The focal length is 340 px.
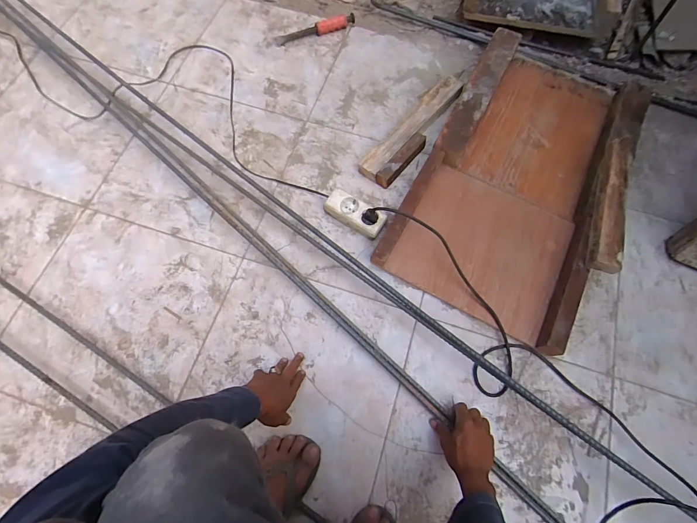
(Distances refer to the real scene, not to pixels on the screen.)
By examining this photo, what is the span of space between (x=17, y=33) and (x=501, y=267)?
1480 mm

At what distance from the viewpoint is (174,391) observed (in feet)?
2.190

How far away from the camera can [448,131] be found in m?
0.800

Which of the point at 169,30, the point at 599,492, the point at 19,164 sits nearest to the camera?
the point at 599,492

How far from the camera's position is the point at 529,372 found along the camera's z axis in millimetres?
684

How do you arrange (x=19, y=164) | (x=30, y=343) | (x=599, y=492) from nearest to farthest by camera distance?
(x=599, y=492) → (x=30, y=343) → (x=19, y=164)

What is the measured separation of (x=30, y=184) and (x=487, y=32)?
128.9 cm

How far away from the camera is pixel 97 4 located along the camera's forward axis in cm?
104.2

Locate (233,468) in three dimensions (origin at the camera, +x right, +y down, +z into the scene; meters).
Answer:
(-0.085, 0.152, 0.251)

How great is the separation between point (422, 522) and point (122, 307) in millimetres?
718

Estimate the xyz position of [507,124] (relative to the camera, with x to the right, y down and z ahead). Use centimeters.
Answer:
(41.6, -35.7, 89.0)

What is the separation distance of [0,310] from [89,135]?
1.496ft

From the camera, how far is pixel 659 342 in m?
0.716

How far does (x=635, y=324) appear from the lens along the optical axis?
71.8 cm

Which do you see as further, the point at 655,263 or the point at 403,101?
the point at 403,101

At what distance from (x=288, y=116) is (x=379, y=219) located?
1.287ft

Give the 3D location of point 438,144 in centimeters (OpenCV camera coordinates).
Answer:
(21.0, -27.4, 79.8)

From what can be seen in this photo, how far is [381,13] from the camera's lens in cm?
107.4

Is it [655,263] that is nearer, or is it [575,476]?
[575,476]

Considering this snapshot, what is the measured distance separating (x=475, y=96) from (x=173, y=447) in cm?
92.1

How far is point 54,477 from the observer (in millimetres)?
276

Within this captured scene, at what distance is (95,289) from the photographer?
0.738 meters

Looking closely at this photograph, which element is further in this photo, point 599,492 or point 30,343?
point 30,343
